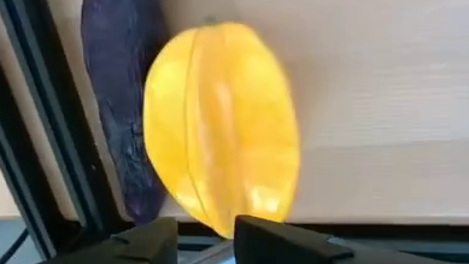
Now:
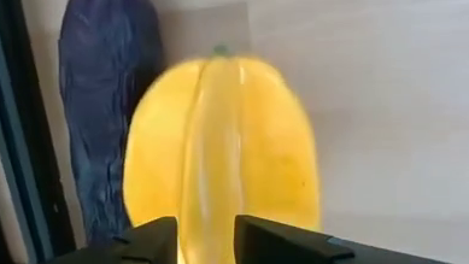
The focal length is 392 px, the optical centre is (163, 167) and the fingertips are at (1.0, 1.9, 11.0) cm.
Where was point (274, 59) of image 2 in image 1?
[259, 20]
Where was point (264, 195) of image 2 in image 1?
[253, 137]
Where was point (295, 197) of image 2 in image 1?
[279, 135]
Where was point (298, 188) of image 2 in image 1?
[280, 128]
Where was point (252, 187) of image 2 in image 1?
[243, 131]
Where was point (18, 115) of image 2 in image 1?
[54, 92]
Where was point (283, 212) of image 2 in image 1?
[269, 148]
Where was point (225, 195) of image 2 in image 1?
[222, 140]
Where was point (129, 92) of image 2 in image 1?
[141, 63]
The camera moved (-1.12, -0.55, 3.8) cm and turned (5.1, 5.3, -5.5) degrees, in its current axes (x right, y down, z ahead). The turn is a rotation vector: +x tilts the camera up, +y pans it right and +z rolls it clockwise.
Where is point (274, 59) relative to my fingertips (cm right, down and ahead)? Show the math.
Same point in image 1: (259, 20)
Lens distortion: small
Corrected for the turn = (259, 20) rotated by (-5.1, -5.3, 5.5) degrees = (231, 69)
Disparity in x = 231 − 274 = -43 px
Pixels from centre = 231 − 163 = 68 px
Depth = (focal length × move right − pixels from centre × move ahead) / disparity = (392 × (-1.12) − 68 × 3.8) / (-43) = (-439.04 − 258.4) / (-43) = -697.44 / (-43) = 16.2 cm
Right of the camera = (x − centre x) × depth / focal length = (274 − 163) × 16.2 / 392 = 4.6 cm
Down from the camera = (y − centre y) × depth / focal length = (59 − 167) × 16.2 / 392 = -4.5 cm
From the fingertips = (right, down, depth) − fingertips = (4.6, -4.5, 16.2) − (1.0, 1.9, 11.0) = (3.6, -6.4, 5.2) cm
Would the fingertips close on that exact spot? no
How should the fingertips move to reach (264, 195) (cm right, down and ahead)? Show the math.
Same point in image 1: (253, 137)
Lens distortion: small
Corrected for the turn = (253, 137) rotated by (-5.1, -5.3, 5.5) degrees = (216, 179)
Disparity in x = 216 − 264 = -48 px
Pixels from centre = 216 − 163 = 53 px
Depth = (focal length × move right − pixels from centre × move ahead) / disparity = (392 × (-1.12) − 53 × 3.8) / (-48) = (-439.04 − 201.4) / (-48) = -640.44 / (-48) = 13.3 cm
Right of the camera = (x − centre x) × depth / focal length = (264 − 163) × 13.3 / 392 = 3.4 cm
Down from the camera = (y − centre y) × depth / focal length = (195 − 167) × 13.3 / 392 = 1.0 cm
From the fingertips = (right, down, depth) − fingertips = (3.4, 1.0, 13.3) − (1.0, 1.9, 11.0) = (2.4, -0.9, 2.3) cm
Would the fingertips close on that exact spot? no
